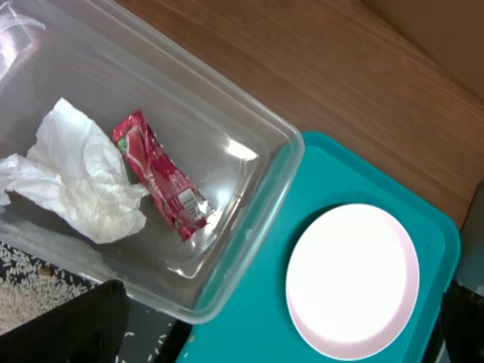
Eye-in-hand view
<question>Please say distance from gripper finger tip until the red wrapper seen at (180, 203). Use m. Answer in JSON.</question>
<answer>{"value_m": 0.249}</answer>
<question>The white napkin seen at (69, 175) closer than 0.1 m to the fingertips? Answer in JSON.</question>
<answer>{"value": false}</answer>
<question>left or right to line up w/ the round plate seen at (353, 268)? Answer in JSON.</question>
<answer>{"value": "right"}</answer>
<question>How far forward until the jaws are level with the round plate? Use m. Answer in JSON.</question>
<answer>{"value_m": 0.255}</answer>
